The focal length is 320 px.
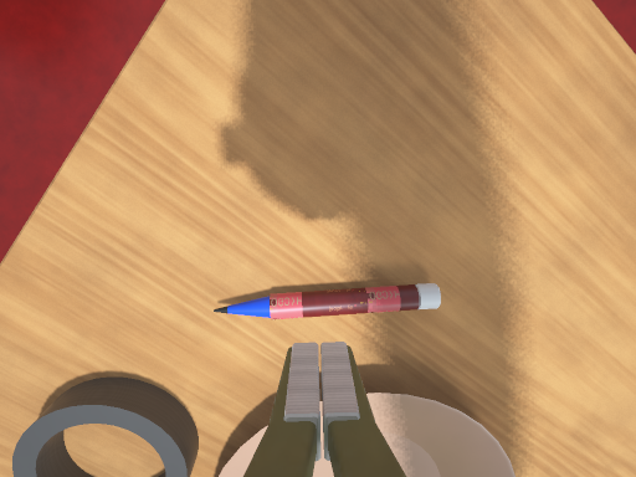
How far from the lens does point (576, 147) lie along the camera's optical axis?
0.188 m

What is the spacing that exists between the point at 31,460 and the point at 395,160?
27.7 cm

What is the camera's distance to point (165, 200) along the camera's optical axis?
182 millimetres

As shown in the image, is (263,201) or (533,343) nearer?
(263,201)

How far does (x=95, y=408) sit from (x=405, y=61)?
0.259 meters

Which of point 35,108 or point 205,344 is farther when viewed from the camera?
point 35,108

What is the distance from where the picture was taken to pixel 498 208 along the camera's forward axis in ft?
0.638

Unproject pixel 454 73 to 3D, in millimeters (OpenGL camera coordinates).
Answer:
(73, 88, -174)

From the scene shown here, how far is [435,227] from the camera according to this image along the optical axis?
0.195 meters

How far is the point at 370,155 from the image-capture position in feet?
0.599

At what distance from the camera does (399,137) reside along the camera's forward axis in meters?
0.181

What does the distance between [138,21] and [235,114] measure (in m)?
1.035

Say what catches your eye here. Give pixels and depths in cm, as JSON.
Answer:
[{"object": "marker", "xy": [339, 302], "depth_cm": 18.8}]

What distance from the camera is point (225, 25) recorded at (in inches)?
6.39

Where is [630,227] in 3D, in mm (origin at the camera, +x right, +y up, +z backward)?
(195, 7, -203)

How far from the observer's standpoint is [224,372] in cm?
21.2

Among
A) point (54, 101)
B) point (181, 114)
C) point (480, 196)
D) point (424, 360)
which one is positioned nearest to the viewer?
point (181, 114)

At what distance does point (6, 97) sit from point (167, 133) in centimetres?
118.9
